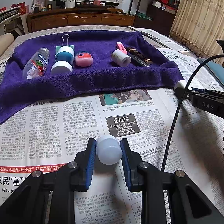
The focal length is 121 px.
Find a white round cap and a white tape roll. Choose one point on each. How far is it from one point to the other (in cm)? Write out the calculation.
White round cap: pixel (108, 149), depth ≈ 10.1 cm
White tape roll: pixel (120, 57), depth ≈ 21.3 cm
Difference in the image plane ≈ 13.7 cm
Depth difference = 21.3 - 10.1 = 11.2 cm
Straight-line distance = √(difference in the image plane² + depth difference²) = √(13.7² + 11.2²) = 17.7 cm
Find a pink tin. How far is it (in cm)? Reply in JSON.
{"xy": [83, 59], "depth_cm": 20.5}
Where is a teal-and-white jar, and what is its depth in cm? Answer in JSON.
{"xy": [63, 60], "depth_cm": 17.1}
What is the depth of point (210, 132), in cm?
17.1
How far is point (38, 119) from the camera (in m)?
0.145
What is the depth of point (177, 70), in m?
0.212
